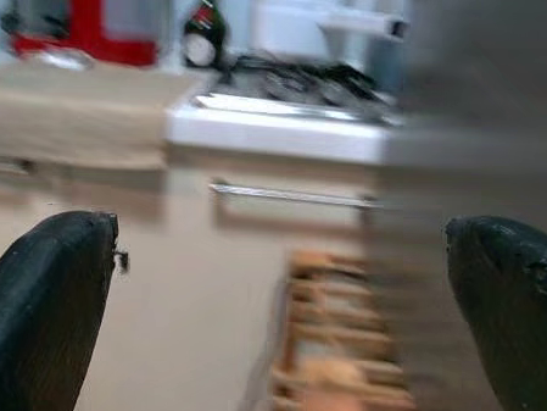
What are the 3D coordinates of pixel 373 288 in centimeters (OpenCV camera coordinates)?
(11.4, 9.4, 57.8)

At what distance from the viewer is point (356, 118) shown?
635 mm

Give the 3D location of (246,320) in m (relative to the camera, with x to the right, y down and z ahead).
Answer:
(-0.038, 0.161, 0.705)

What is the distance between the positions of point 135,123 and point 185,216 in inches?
5.51

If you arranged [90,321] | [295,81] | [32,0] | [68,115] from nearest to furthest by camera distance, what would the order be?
[90,321] → [68,115] → [295,81] → [32,0]

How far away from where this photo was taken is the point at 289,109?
639mm

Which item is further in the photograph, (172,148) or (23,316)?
(172,148)

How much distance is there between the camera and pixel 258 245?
66.2 cm

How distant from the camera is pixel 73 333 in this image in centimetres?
7.8

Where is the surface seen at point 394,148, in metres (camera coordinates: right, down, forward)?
(0.132, -0.063, 0.545)

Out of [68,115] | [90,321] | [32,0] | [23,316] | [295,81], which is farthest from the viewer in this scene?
[32,0]

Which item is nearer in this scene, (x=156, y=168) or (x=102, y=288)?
(x=102, y=288)

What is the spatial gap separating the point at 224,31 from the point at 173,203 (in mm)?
503

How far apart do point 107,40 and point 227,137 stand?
0.43 metres

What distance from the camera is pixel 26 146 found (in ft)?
1.90

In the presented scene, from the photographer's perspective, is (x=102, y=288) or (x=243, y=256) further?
(x=243, y=256)

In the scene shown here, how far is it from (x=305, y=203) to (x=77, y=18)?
56.9cm

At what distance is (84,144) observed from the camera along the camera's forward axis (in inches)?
22.77

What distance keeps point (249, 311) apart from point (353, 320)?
20.5 centimetres

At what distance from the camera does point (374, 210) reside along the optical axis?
1.987 ft

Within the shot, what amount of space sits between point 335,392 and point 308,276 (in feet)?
0.74

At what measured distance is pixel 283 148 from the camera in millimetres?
600

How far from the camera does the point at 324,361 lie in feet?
1.47
